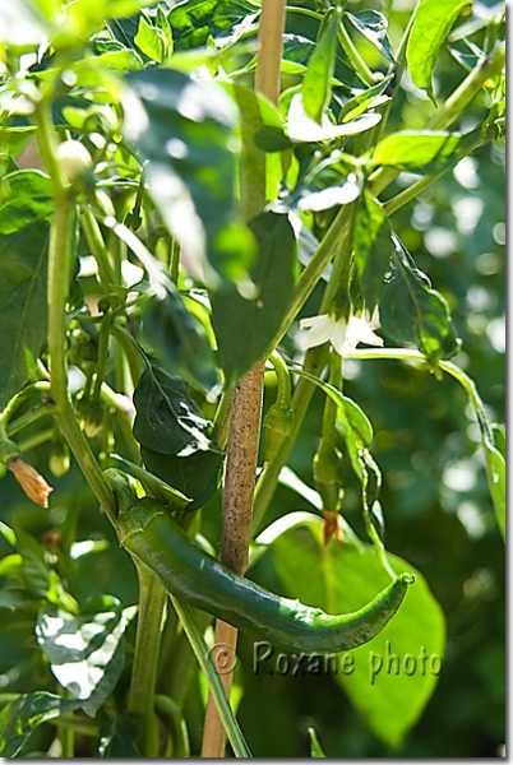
Q: i need the depth for the white flower at [340, 333]
(Unit: millimetres) No need to be exact. Leave out the unit.
A: 438
Q: Next: overall length of the white flower at [340, 333]. (Unit: millimetres) No need to be exact. Leave out the unit.
A: 26
